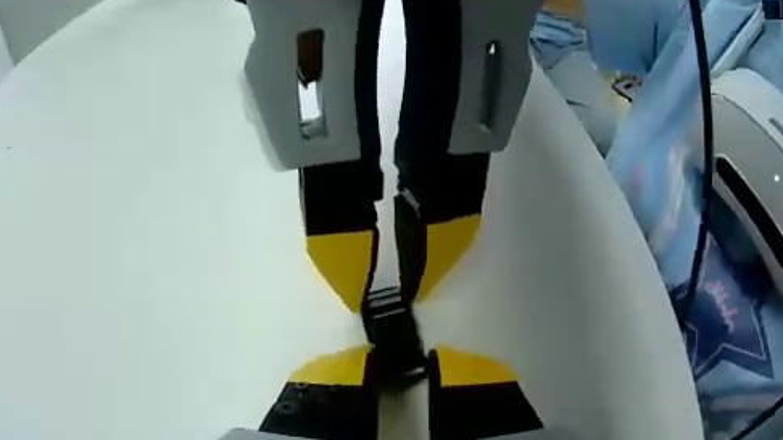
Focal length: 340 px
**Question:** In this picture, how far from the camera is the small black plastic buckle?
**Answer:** 13.3cm

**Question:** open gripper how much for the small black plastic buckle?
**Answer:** 1.9cm

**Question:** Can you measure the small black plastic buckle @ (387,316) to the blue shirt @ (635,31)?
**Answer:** 28.6cm

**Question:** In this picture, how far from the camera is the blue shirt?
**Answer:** 20.8cm

